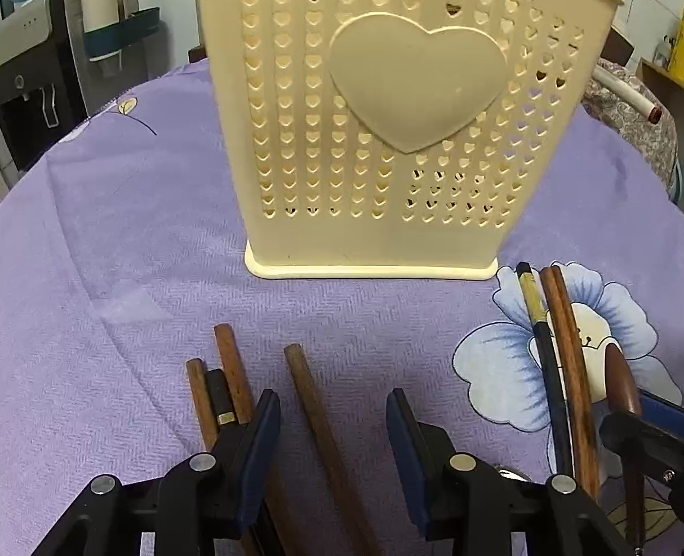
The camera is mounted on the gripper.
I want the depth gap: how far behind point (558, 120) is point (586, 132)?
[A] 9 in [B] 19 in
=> A
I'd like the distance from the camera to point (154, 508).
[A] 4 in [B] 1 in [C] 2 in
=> C
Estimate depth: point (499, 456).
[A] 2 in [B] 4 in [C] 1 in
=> B
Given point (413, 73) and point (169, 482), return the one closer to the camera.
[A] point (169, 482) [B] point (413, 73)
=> A
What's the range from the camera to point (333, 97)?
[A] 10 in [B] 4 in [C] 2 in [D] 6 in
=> B
